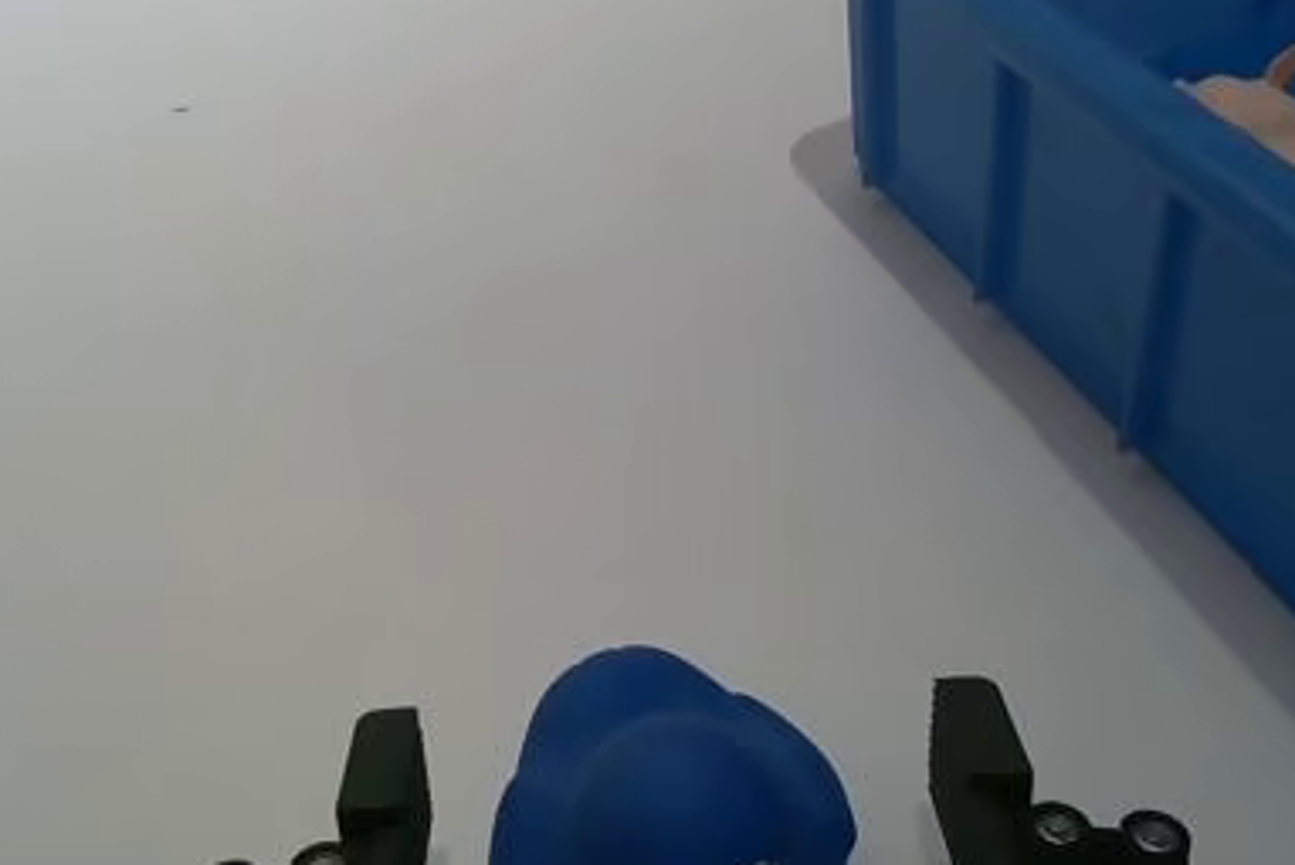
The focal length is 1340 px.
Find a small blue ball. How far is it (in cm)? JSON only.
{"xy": [669, 832], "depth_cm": 13.8}
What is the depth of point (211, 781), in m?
0.192
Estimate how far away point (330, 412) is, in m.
0.254
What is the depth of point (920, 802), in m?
0.187
